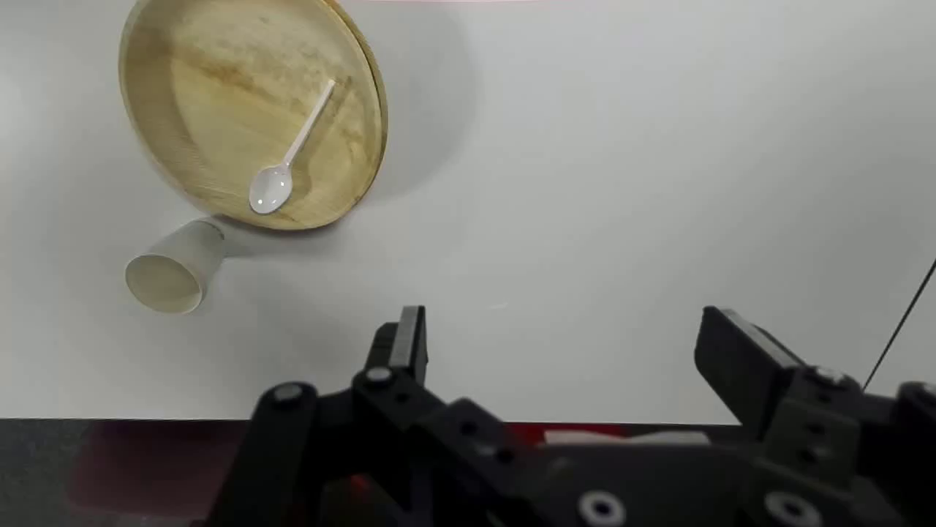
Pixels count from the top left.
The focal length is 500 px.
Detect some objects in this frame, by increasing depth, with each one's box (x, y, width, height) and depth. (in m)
1. round wooden plate: [119, 0, 268, 230]; 0.492 m
2. white plastic spoon: [249, 79, 87, 135]; 0.522 m
3. white paper cup: [125, 220, 99, 93]; 0.573 m

